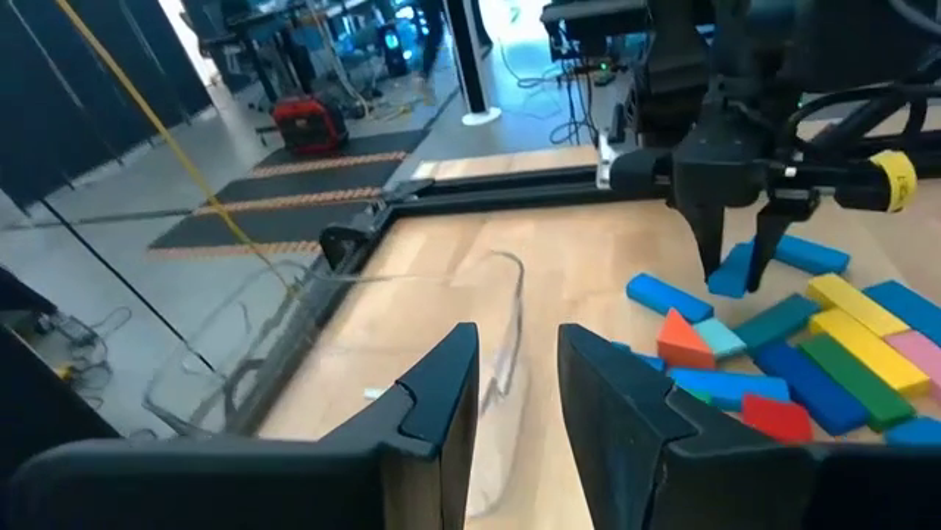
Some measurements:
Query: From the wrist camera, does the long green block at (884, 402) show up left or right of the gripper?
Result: right
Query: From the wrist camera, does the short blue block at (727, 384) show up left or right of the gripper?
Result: right
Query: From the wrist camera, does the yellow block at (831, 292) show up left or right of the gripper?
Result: right
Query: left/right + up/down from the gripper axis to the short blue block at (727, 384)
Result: right by 165 mm, down by 132 mm
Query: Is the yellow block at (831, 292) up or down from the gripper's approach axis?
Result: down
